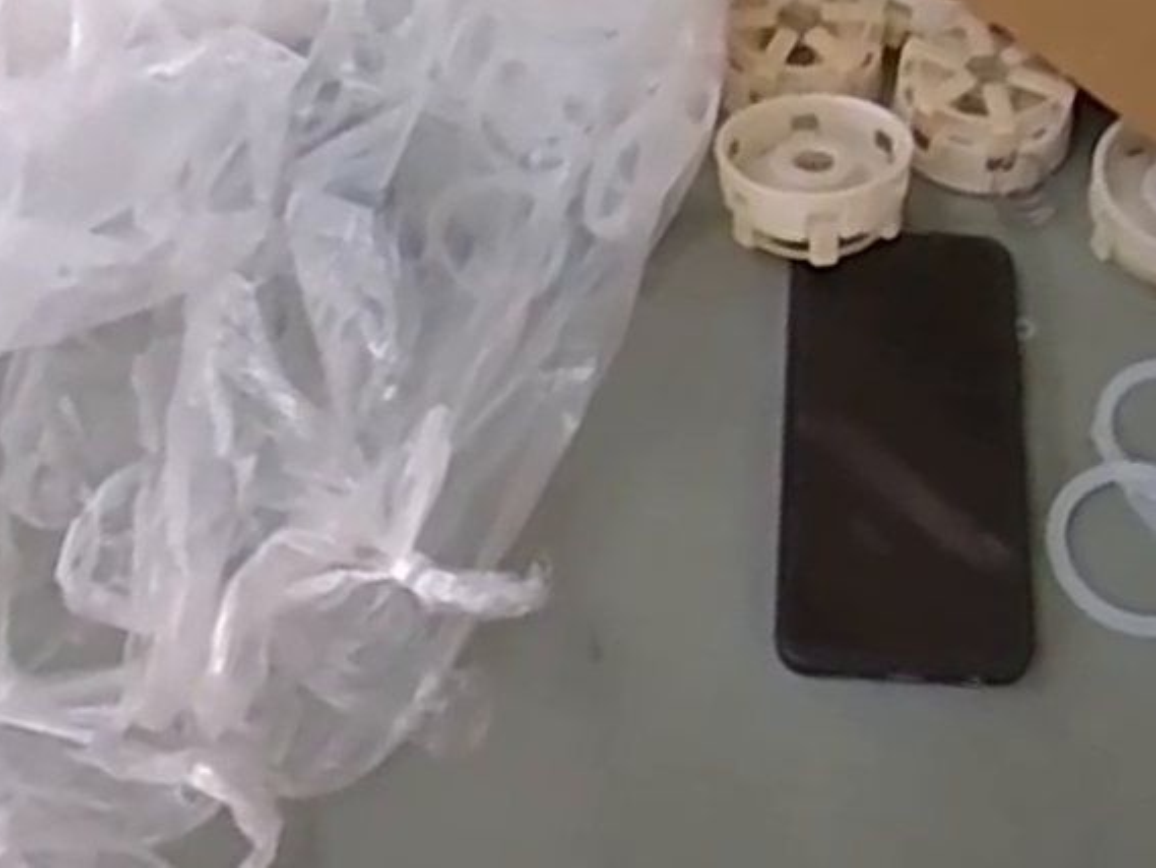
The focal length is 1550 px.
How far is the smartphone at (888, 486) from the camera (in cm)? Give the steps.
Opposite edges: (905, 233), (903, 682)
Real size across the view ≈ 14.6 cm
Size in pixels = √((905 - 903)² + (682 - 233)²) = 449 px
Depth = focal length × real size / size in pixels = 1550 × 14.6 / 449 = 50.4 cm
